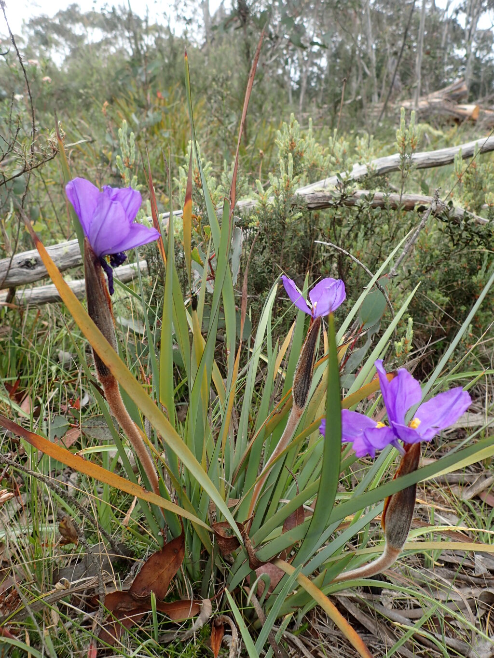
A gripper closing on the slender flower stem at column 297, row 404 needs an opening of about 0.9 cm.
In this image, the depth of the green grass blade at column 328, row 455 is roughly 32.6 cm.
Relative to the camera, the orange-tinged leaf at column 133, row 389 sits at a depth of 32.5 cm.
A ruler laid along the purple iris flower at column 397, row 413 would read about 8.7 cm.
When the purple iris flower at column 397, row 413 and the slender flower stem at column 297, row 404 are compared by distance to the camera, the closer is the purple iris flower.
